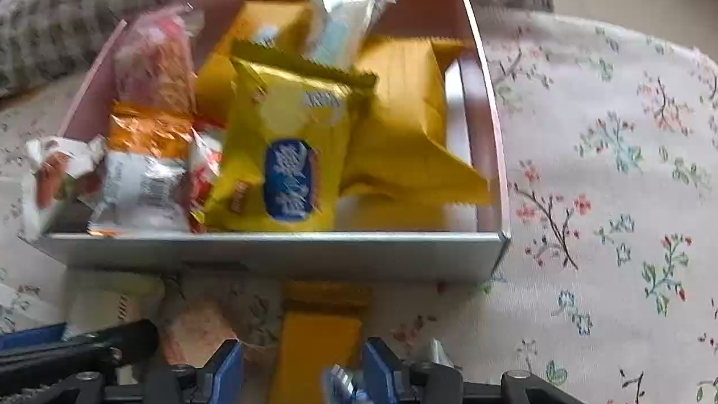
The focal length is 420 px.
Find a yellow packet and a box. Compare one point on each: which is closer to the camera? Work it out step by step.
Yellow packet: at (290, 121), depth ~ 16.3 cm
Box: at (432, 5), depth ~ 23.3 cm
Comparison: 16.3 < 23.3
Answer: yellow packet
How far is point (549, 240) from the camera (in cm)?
18.3
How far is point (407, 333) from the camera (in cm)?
18.1
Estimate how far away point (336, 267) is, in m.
0.180
